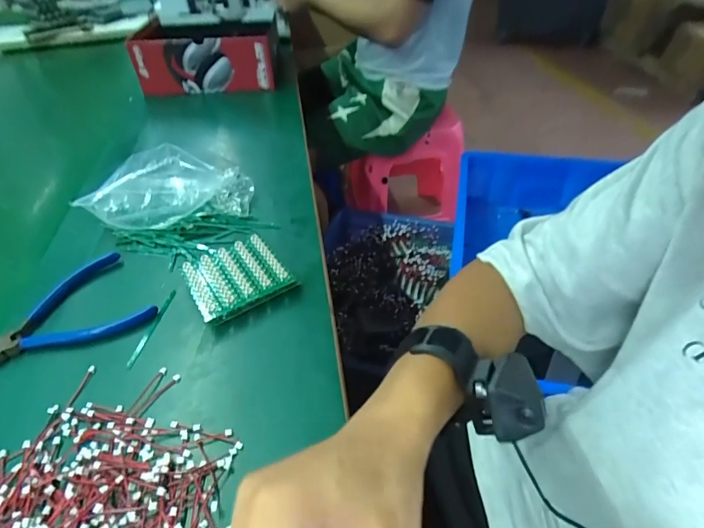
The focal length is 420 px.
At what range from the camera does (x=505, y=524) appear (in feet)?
1.28

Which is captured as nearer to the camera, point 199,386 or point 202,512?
point 202,512

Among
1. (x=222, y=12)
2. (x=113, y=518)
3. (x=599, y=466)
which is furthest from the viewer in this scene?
(x=222, y=12)

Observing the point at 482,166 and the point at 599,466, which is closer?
the point at 599,466

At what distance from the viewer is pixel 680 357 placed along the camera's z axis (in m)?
0.24

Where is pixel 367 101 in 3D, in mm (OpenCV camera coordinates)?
(40, -431, 1117)

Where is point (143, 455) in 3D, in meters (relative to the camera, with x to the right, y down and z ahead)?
(-0.146, 0.133, 0.294)

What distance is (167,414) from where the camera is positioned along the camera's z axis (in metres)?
0.32

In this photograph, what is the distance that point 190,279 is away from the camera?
15.85 inches

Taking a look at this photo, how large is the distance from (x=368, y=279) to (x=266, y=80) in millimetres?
448

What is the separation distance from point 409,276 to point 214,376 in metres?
0.64

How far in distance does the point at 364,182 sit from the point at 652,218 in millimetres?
1071

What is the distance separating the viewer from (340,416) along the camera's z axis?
0.33 meters

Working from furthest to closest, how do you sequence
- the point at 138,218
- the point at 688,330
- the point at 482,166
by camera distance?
the point at 482,166 > the point at 138,218 > the point at 688,330

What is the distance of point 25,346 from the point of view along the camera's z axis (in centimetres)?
36.2

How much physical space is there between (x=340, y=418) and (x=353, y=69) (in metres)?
1.11

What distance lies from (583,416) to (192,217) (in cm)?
42.6

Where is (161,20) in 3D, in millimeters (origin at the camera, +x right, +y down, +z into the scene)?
(-459, -587, 1013)

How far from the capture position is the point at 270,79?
0.79m

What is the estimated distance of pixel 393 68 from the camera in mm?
1115

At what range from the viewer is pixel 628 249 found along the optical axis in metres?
0.27

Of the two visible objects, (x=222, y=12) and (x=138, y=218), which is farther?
(x=222, y=12)

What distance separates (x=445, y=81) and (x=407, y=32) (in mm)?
174
